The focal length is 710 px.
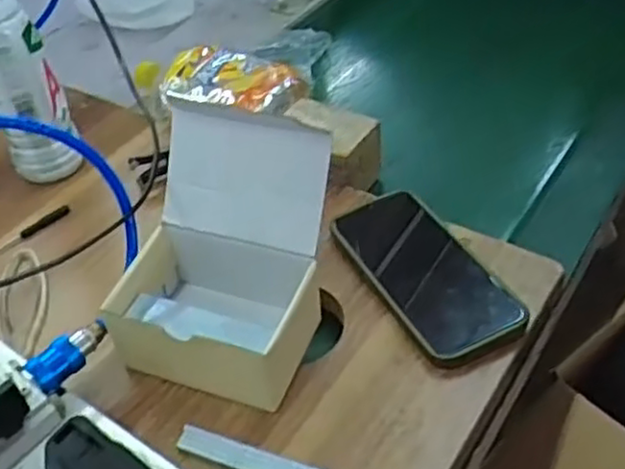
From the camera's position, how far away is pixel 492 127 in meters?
0.797

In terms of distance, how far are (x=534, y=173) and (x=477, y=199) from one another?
0.196 feet

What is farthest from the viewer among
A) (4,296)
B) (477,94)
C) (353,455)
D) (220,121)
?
(477,94)

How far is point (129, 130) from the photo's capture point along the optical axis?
2.335ft

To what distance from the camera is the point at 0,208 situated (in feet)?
2.138

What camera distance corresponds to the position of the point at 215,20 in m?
0.945

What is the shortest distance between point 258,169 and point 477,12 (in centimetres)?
57.5

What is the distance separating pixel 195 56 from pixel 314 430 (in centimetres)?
43.2

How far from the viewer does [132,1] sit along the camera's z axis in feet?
3.102

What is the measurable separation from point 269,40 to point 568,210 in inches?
16.72

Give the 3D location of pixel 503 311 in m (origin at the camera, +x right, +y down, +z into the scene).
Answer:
(0.133, 0.054, 0.500)

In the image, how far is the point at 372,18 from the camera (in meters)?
1.007

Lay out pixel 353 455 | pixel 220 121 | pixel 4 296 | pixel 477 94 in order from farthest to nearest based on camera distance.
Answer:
pixel 477 94 > pixel 4 296 > pixel 220 121 > pixel 353 455

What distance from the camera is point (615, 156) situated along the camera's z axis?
26.34 inches

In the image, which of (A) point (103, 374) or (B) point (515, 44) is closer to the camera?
(A) point (103, 374)

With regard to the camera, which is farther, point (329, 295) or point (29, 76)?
point (29, 76)

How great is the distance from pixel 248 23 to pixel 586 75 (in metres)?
0.428

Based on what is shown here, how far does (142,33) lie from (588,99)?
557 mm

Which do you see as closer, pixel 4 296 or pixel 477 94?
pixel 4 296

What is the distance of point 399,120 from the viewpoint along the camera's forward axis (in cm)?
89.9

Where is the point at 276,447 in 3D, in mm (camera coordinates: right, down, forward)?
(-23, 136, 452)

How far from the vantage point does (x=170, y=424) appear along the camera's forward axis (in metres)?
0.467

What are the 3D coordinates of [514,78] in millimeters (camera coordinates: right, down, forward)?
(232, -179, 824)
